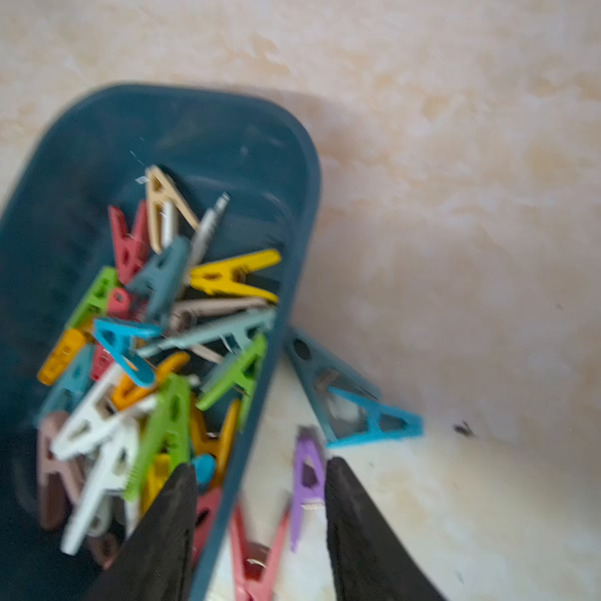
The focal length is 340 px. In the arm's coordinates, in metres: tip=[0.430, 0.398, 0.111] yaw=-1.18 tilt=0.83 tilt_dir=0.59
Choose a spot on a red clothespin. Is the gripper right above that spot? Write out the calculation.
Red clothespin: at (254, 564)
Spot straight below the gripper: (300, 459)
Gap right in the picture ≈ -0.026 m
Gap up in the picture ≈ -0.047 m
Picture right, in the arm's axes = (cos(yaw), sin(yaw)) = (cos(-1.18), sin(-1.18)) = (0.381, -0.925)
Picture up, in the arm's axes = (-sin(yaw), cos(yaw)) = (0.925, 0.381)
Move = gap right × picture right + gap up × picture up = -0.026 × (0.381, -0.925) + (-0.047) × (0.925, 0.381) = (-0.053, 0.006) m
Target = tip + move = (0.430, 0.398) + (-0.053, 0.006) = (0.377, 0.404) m
Length of the move = √((-0.053)² + 0.006²) = 0.053 m
Lined up (within 0.02 m)? 0.053 ≥ 0.02, so no
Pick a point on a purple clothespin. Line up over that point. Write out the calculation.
Purple clothespin: at (307, 470)
Spot straight below the gripper: (300, 459)
Gap right in the picture ≈ 0.003 m
Gap up in the picture ≈ -0.006 m
Picture right, in the arm's axes = (cos(yaw), sin(yaw)) = (cos(-1.18), sin(-1.18)) = (0.381, -0.925)
Picture up, in the arm's axes = (-sin(yaw), cos(yaw)) = (0.925, 0.381)
Move = gap right × picture right + gap up × picture up = 0.003 × (0.381, -0.925) + (-0.006) × (0.925, 0.381) = (-0.004, -0.005) m
Target = tip + move = (0.430, 0.398) + (-0.004, -0.005) = (0.426, 0.393) m
Length of the move = √((-0.004)² + (-0.005)²) = 0.006 m
Lined up already (within 0.02 m)? 0.006 < 0.02, so yes
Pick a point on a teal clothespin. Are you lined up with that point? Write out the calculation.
Teal clothespin: at (324, 372)
Spot straight below the gripper: (300, 459)
Gap right in the picture ≈ 0.015 m
Gap up in the picture ≈ 0.041 m
Picture right, in the arm's axes = (cos(yaw), sin(yaw)) = (cos(-1.18), sin(-1.18)) = (0.381, -0.925)
Picture up, in the arm's axes = (-sin(yaw), cos(yaw)) = (0.925, 0.381)
Move = gap right × picture right + gap up × picture up = 0.015 × (0.381, -0.925) + 0.041 × (0.925, 0.381) = (0.044, 0.002) m
Target = tip + move = (0.430, 0.398) + (0.044, 0.002) = (0.474, 0.400) m
Length of the move = √(0.044² + 0.002²) = 0.044 m
Lined up (within 0.02 m)? 0.044 ≥ 0.02, so no
